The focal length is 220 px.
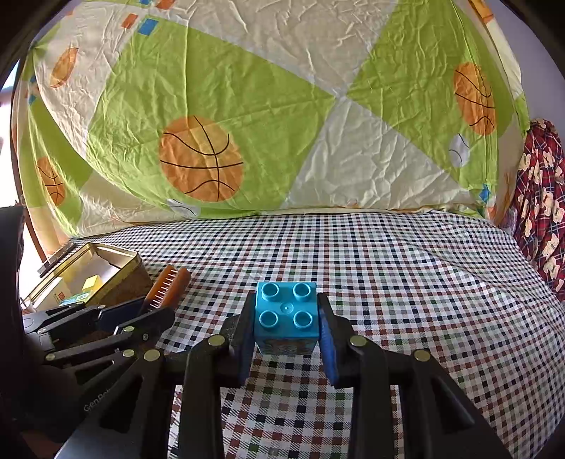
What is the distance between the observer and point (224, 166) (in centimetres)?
33.1

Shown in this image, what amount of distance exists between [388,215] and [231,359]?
366 mm

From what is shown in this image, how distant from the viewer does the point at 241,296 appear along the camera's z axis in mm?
233

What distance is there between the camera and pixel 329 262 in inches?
10.71

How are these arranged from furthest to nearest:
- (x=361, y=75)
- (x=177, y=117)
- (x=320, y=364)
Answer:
(x=177, y=117), (x=361, y=75), (x=320, y=364)

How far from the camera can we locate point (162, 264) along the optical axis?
297 millimetres

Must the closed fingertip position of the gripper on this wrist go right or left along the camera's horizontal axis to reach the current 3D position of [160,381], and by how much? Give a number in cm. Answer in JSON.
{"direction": "left", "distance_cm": 4.4}

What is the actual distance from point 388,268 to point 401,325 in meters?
0.089

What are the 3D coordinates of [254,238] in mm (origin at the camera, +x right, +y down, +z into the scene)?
(-47, -7, 337)

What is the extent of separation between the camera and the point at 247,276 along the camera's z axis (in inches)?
10.36

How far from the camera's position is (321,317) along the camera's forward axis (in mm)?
97

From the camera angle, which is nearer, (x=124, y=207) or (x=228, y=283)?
(x=228, y=283)

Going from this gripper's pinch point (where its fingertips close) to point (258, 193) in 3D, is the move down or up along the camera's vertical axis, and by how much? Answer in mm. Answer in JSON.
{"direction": "up", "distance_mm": 120}

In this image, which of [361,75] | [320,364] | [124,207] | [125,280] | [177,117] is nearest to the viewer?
[320,364]

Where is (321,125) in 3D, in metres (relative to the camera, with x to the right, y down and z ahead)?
(0.056, -0.182, 0.297)

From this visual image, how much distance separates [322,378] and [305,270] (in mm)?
139

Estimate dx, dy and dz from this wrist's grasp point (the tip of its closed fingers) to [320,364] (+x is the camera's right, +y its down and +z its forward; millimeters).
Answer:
(28, 62, 26)

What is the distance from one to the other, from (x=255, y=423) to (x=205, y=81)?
1.386 ft

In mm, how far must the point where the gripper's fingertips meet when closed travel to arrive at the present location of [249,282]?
131

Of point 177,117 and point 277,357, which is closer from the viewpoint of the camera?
point 277,357

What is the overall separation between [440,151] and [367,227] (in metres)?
0.210

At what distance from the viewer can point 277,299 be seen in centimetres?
10.4

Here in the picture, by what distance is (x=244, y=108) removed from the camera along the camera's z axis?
0.285 metres

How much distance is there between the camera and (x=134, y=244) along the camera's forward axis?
1.202 feet

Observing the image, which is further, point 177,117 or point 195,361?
point 177,117

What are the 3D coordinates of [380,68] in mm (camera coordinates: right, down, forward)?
(153, -281, 238)

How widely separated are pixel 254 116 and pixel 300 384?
13.53 inches
